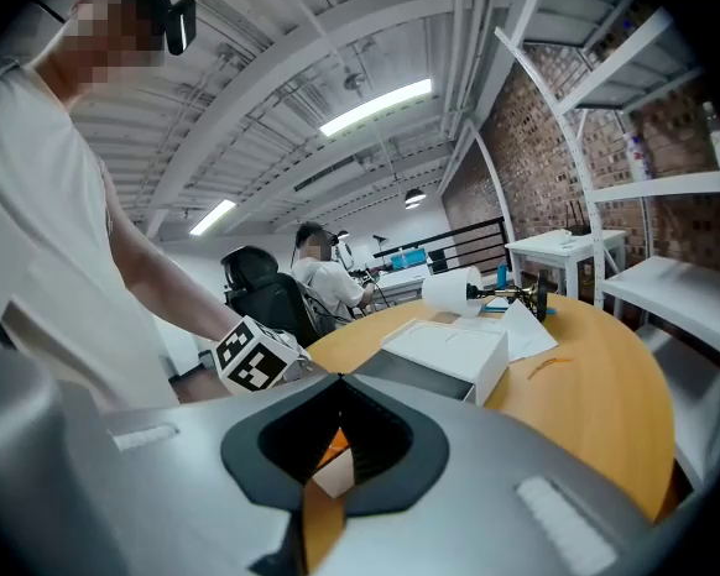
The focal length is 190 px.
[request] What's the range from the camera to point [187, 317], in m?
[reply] 0.234 metres or so.
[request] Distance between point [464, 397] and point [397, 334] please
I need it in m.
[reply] Around 0.240 metres.
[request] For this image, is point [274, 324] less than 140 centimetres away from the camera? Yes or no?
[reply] Yes
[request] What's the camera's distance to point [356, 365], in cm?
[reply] Its depth is about 45.2 centimetres.
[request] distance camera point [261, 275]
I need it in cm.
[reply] It's roughly 82.1 centimetres from the lens.
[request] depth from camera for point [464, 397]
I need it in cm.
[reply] Estimated at 20.0 centimetres.
